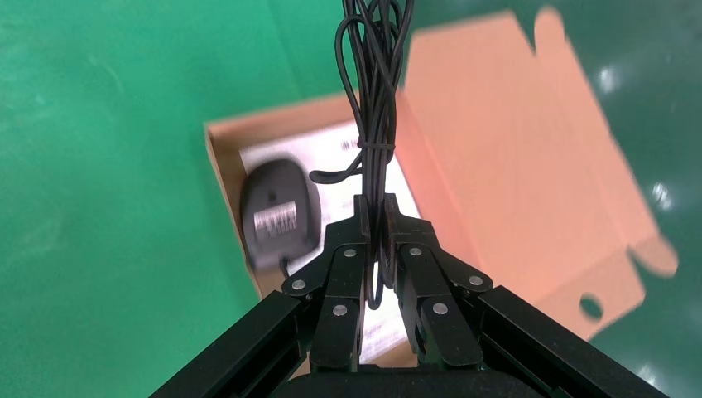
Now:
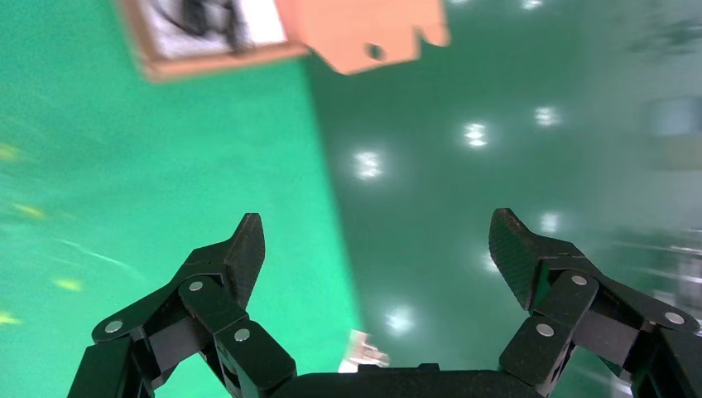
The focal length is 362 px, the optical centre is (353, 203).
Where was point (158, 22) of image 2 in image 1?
hidden
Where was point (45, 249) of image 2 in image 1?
out of view
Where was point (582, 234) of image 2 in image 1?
out of view
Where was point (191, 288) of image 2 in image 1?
on the gripper
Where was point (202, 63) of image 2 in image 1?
hidden
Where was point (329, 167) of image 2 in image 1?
out of view
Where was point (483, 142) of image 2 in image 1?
out of view
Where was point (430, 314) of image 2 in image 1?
out of view
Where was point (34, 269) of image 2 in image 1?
out of view
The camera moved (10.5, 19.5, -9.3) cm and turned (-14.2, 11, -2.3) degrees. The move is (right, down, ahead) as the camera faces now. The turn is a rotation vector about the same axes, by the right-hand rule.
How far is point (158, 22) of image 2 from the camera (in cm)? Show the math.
Same point in image 1: hidden, so can't triangulate
Depth by eye ~ 39.2 cm
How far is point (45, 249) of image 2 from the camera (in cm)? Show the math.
Same point in image 1: out of view, so can't triangulate
Depth by eye ~ 34.6 cm
